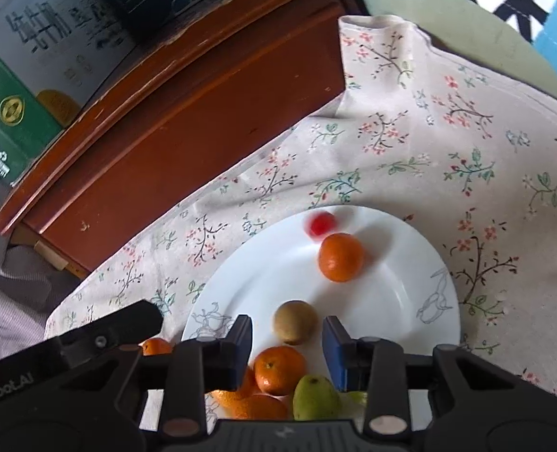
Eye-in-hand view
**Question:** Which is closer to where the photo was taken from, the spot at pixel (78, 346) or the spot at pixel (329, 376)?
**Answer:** The spot at pixel (78, 346).

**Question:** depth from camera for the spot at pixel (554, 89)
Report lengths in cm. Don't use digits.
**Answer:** Twelve centimetres.

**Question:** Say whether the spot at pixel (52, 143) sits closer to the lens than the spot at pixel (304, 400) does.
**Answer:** No.

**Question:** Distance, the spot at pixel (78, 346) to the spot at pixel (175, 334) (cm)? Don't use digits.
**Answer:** Eighteen centimetres.

